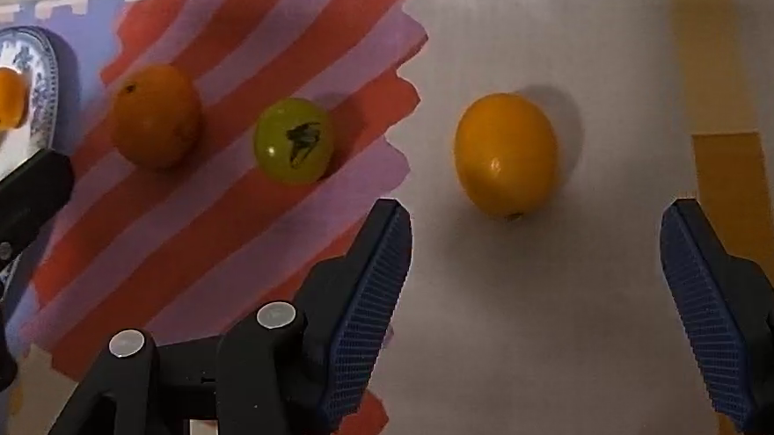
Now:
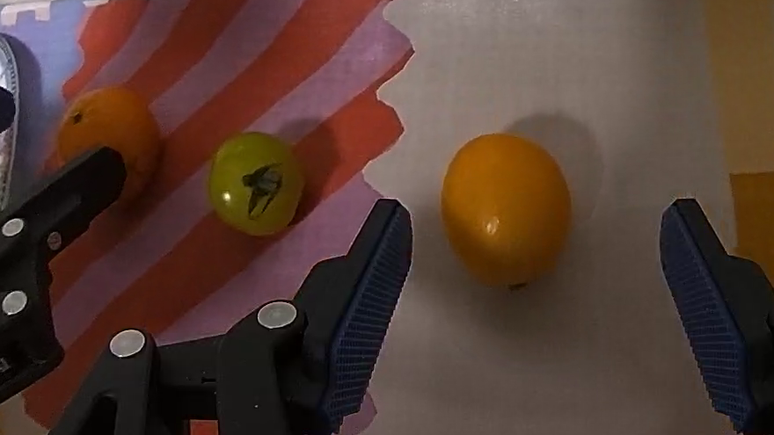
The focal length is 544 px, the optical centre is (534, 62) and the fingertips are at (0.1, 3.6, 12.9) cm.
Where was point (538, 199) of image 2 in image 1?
[532, 146]
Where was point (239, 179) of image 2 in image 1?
[283, 134]
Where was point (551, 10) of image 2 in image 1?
[542, 5]
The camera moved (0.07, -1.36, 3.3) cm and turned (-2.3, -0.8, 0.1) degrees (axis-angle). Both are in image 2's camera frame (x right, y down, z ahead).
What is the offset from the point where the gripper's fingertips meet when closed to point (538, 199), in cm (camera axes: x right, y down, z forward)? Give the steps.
Match in image 1: (532, 146)
Lens distortion: small
Without the rotation = (532, 146) rotated by (2.3, 0.8, -0.1) degrees = (540, 124)
Shift in y = 124 − 199 = -75 px
Pixels from centre = 124 − 62 = 62 px
Depth = (focal length × move down − pixels from centre × move ahead) ÷ shift = (544 × (-1.36) − 62 × 3.3) ÷ (-75) = (-739.84 − 204.6) ÷ (-75) = -944.44 ÷ (-75) = 12.6 cm
Right of the camera = (x − centre x) × depth ÷ focal length = (538 − 534) × 12.6 ÷ 544 = 0.1 cm
Down from the camera = (y − centre y) × depth ÷ focal length = (199 − 62) × 12.6 ÷ 544 = 3.2 cm
From the fingertips = (right, down, depth) − fingertips = (0.1, 3.2, 12.6) − (0.1, 3.6, 12.9) = (0.0, -0.4, -0.3) cm
Would closing now pinch that exact spot? yes
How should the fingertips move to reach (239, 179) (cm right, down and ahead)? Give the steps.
Match in image 1: (283, 134)
Lens distortion: too large to triangulate
Depth by eye ≈ 12.5 cm
Right of the camera ≈ -7.7 cm
Down from the camera ≈ 3.1 cm
From the fingertips = (right, down, depth) − fingertips = (-7.7, 3.1, 12.5) − (0.1, 3.6, 12.9) = (-7.8, -0.5, -0.4) cm
Would closing now pinch that exact spot? no
